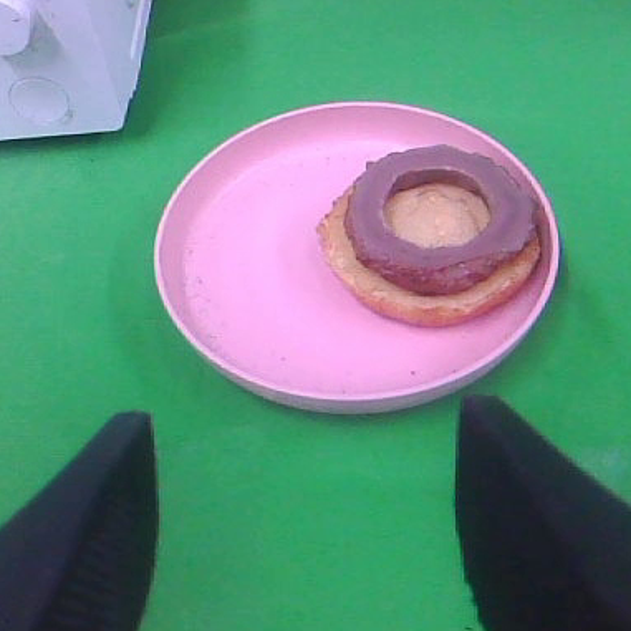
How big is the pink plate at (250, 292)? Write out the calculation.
Physical span ≈ 21.1 cm
Opposite edges: (156, 258), (557, 258)
Apparent span = 557 - 156 = 401 px
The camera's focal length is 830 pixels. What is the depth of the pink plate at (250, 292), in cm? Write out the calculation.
Distance = focal length × physical span / apparent span = 830 × 21.1 / 401 = 43.7 cm
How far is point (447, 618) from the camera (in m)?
0.35
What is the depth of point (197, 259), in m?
0.47
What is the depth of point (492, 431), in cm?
10.6
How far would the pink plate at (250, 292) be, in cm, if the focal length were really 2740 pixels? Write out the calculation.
Distance = focal length × physical span / apparent span = 2740 × 21.1 / 401 = 144.2 cm
